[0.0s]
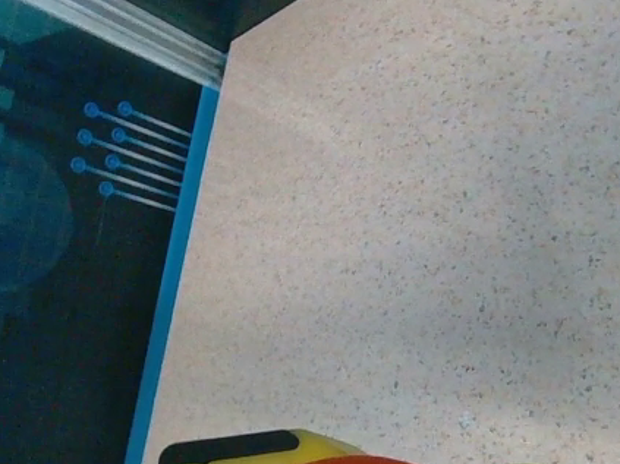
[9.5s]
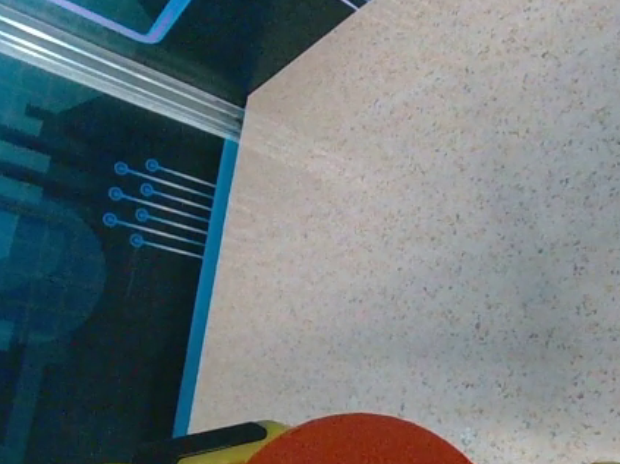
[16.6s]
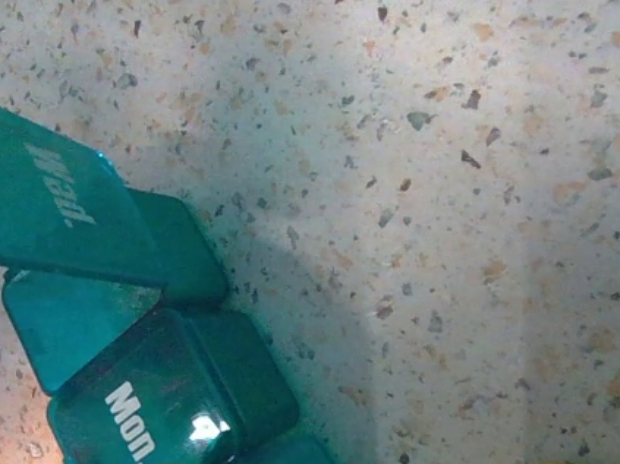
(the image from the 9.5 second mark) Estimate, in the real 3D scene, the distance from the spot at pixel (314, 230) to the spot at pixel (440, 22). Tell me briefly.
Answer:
Around 9 inches.
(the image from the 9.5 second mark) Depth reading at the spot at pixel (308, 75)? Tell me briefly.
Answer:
That's 27 inches.
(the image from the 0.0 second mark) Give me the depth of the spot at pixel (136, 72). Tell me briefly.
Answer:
The depth is 32 inches.
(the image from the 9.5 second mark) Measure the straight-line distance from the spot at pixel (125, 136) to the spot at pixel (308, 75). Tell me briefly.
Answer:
roughly 11 inches
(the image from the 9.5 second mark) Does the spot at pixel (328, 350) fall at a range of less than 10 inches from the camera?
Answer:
No
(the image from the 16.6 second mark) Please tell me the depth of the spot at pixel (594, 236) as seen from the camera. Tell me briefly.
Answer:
Somewhere near 3 inches.
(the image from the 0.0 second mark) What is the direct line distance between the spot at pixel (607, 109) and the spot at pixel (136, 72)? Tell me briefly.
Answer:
Roughly 25 inches in a straight line.
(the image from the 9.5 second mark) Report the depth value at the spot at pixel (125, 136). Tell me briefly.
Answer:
I'd say 32 inches.
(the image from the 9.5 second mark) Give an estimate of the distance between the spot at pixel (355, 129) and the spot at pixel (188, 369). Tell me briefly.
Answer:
Straight line: 16 inches.
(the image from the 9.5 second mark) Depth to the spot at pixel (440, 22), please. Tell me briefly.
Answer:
It's 19 inches away.
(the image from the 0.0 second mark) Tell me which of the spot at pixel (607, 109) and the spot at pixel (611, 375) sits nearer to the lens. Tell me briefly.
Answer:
The spot at pixel (611, 375) is nearer.
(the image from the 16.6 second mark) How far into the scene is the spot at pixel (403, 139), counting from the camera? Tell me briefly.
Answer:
Roughly 4 inches.
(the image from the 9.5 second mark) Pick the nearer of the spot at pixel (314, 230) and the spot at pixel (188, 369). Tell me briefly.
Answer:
Should be the spot at pixel (314, 230).
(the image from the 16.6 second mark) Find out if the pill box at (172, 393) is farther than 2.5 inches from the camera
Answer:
Yes
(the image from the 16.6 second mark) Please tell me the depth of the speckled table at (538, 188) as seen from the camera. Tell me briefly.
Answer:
Estimated at 4 inches.
